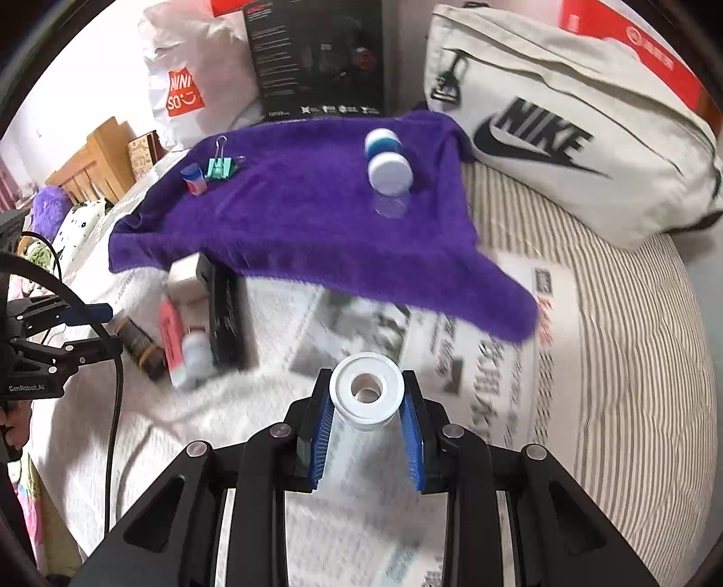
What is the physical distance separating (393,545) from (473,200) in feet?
0.87

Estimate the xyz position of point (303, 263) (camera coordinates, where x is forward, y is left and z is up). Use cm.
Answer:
(16.9, 4.0, 2.7)

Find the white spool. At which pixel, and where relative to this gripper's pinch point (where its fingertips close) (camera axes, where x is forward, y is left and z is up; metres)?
(365, 392), offset (-0.018, 0.002, 0.002)

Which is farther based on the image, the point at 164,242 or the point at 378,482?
the point at 164,242

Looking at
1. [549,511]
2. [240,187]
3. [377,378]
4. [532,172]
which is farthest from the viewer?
[240,187]

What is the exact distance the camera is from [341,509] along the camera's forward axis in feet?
0.35

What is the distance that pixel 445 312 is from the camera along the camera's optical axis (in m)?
0.16

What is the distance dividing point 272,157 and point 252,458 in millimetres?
327

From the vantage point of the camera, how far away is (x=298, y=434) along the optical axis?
7.4 centimetres

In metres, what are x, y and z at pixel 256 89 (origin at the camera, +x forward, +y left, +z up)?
(0.331, 0.186, 0.366)

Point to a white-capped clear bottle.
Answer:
[389, 180]

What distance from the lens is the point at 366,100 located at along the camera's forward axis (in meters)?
0.32

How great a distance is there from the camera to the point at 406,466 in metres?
0.12

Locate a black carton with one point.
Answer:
(316,59)

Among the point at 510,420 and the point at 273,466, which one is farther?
the point at 510,420

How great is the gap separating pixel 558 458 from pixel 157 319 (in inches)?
11.64

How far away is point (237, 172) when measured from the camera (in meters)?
0.28

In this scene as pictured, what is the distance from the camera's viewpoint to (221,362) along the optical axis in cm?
14.2

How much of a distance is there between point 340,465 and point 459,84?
1.106 feet

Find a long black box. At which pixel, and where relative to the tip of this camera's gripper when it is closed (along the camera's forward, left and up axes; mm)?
[225, 316], offset (27, 89, 31)

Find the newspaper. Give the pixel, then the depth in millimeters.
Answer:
(478, 361), 149 millimeters

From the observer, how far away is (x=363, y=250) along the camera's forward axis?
0.497 feet
